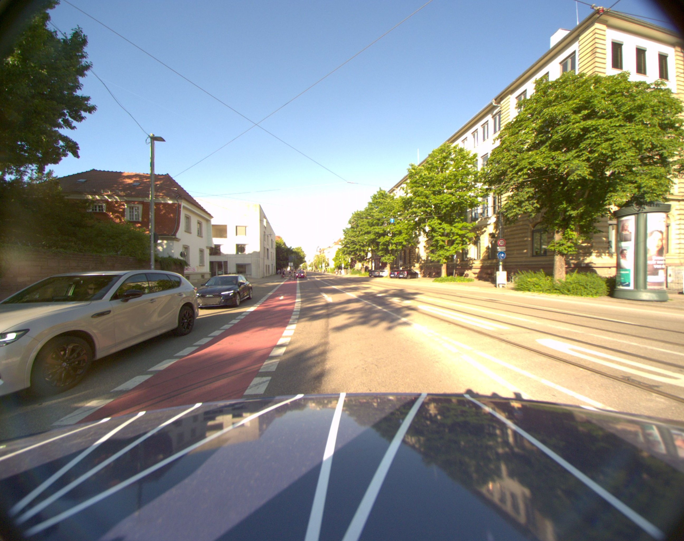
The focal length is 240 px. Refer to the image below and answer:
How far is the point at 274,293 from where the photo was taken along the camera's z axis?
16.9 m

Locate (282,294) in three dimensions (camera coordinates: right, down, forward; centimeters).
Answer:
(-414, 145, 1633)

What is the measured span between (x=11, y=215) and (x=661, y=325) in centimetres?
2377

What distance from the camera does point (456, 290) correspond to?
18.5 m

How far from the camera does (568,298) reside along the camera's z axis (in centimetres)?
1304

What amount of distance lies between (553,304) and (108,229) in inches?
960

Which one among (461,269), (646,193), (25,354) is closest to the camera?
(25,354)

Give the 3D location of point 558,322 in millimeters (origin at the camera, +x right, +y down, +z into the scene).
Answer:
(6419, 1465, 7160)

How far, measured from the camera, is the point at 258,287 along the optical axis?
938 inches

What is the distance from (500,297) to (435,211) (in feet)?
43.0

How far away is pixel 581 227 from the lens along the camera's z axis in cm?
1368

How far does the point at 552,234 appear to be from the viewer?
14.6 metres

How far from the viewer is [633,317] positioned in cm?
806

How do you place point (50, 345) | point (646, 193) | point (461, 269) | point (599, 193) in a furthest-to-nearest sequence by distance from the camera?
1. point (461, 269)
2. point (599, 193)
3. point (646, 193)
4. point (50, 345)

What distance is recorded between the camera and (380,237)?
37.9 m

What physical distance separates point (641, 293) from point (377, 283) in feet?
61.7

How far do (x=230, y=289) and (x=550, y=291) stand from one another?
700 inches

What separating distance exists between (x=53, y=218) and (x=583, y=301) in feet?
87.2

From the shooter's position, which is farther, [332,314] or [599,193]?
[599,193]

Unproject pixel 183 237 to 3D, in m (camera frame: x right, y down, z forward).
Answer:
(-15.24, -3.44, 22.87)

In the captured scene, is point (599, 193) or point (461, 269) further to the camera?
point (461, 269)

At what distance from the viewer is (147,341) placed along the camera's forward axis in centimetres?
477

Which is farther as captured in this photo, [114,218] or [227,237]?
[227,237]
